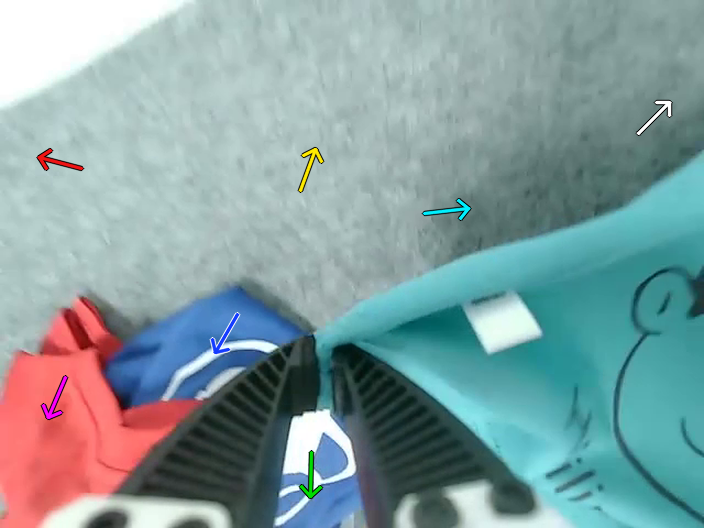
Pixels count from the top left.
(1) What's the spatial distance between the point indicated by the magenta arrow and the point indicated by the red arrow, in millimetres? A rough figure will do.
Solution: 199 mm or so.
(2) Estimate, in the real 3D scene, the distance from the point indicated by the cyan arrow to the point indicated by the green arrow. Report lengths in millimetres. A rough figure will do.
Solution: ~149 mm
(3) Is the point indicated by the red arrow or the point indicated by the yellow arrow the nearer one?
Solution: The point indicated by the yellow arrow is the nearer one.
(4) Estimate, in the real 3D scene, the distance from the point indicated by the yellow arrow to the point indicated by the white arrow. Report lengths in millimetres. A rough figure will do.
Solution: Around 173 mm.
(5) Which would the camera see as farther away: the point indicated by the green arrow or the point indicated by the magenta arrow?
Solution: It would be the point indicated by the magenta arrow.
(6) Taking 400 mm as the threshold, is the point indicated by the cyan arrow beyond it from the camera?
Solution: no
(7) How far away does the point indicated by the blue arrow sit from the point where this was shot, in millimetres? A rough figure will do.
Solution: 256 mm from the camera.
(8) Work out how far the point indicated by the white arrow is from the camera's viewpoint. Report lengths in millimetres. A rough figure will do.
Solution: Estimated at 221 mm.
